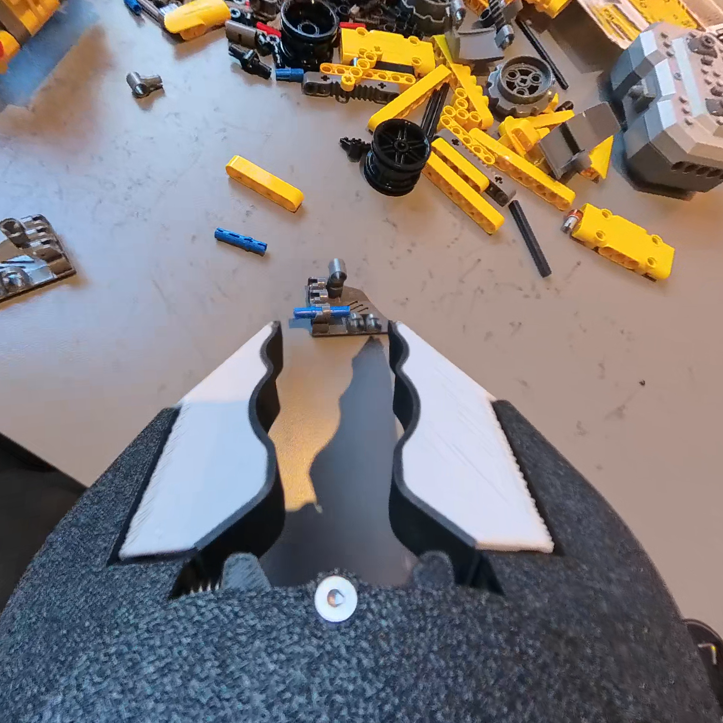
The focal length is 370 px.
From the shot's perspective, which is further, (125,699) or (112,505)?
(112,505)

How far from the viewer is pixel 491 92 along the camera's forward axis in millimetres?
226

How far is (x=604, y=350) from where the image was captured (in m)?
0.20

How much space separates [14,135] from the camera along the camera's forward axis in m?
0.16

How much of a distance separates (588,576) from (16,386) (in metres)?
0.18

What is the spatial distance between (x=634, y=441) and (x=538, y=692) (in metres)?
0.18

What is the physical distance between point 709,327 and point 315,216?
0.750 feet

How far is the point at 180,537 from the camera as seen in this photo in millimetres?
61

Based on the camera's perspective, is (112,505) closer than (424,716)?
No

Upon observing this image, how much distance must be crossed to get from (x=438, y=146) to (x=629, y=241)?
0.12 metres

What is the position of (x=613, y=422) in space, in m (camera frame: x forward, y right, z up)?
(0.188, 0.123, -0.030)

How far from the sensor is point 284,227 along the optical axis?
0.18m

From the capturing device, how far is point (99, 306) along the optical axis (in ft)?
0.49

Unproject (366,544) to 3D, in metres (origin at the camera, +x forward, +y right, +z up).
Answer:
(0.146, 0.001, -0.073)

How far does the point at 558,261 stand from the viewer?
211 mm

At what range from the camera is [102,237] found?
157 millimetres

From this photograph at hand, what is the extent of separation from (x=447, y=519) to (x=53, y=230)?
0.19m

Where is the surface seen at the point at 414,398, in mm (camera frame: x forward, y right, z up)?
(99, 14, -10)

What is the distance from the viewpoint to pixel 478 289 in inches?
7.63

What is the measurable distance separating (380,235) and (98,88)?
16.0 cm
